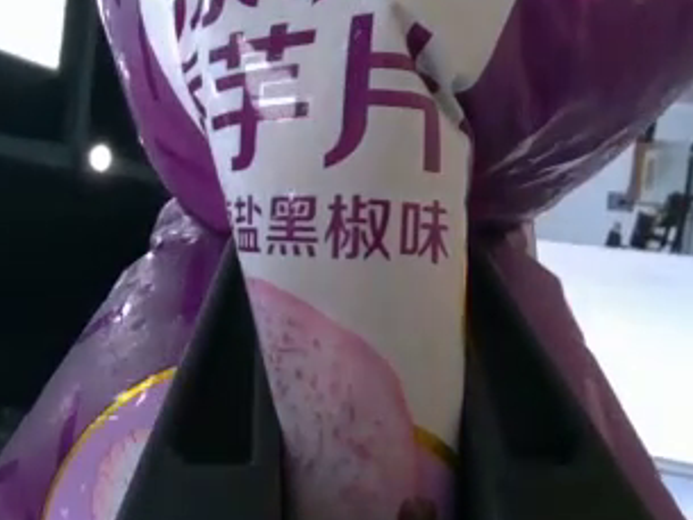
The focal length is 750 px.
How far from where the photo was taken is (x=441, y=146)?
82mm

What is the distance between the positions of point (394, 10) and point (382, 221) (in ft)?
0.075

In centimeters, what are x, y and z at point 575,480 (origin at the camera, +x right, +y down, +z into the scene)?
(2.2, 2.2, 7.5)

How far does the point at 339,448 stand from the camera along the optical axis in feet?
0.256

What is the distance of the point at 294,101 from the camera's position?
81mm

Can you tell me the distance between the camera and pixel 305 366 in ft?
0.260

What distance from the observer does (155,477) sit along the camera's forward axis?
71 mm

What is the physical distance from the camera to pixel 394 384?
0.079m

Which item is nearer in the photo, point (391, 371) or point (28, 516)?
point (391, 371)

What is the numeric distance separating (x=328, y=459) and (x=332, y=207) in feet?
0.087

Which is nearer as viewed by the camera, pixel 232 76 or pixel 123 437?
pixel 232 76

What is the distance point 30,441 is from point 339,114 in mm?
76

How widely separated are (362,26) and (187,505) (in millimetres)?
52

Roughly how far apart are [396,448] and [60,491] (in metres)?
0.058

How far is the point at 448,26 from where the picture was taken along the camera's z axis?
8.4cm

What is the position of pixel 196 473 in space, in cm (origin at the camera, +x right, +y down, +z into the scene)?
(-1.5, 2.1, 7.2)

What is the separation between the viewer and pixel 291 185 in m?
0.081

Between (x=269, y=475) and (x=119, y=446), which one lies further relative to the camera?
(x=119, y=446)

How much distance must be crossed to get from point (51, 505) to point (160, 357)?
1.09 inches

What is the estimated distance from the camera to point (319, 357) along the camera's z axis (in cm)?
7.9

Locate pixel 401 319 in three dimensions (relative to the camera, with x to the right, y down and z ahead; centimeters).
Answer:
(0.6, 0.6, 8.0)
